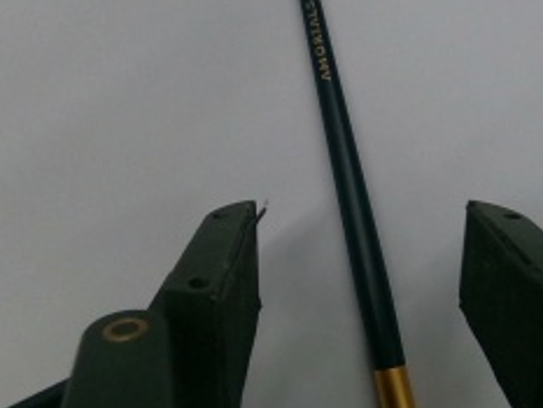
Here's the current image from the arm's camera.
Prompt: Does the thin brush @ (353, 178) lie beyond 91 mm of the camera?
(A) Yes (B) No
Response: (A)

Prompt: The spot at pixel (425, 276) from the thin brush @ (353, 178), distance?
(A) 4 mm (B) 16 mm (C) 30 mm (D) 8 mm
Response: (C)

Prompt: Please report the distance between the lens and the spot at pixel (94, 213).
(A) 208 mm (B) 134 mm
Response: (B)

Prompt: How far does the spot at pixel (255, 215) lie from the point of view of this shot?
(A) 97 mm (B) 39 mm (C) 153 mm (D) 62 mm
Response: (A)

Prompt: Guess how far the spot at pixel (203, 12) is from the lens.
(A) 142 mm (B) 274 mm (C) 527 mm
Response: (A)

